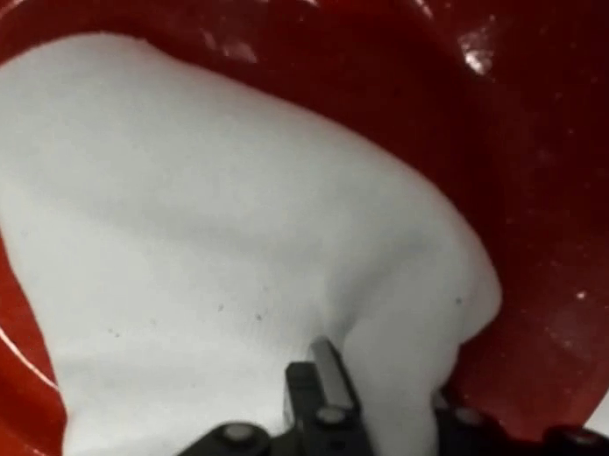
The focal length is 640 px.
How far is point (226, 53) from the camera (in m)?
0.177
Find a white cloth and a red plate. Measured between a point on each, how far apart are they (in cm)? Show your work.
White cloth: pixel (223, 233), depth: about 17.3 cm
Red plate: pixel (495, 88), depth: about 15.9 cm
Gap in the image plane: about 7.6 cm
Depth gap = 17.3 - 15.9 = 1.4 cm
Total distance = sqrt(gap in the image plane^2 + depth gap^2) = sqrt(7.6^2 + 1.4^2) = 7.7 cm
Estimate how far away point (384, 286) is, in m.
0.152
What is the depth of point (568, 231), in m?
0.171
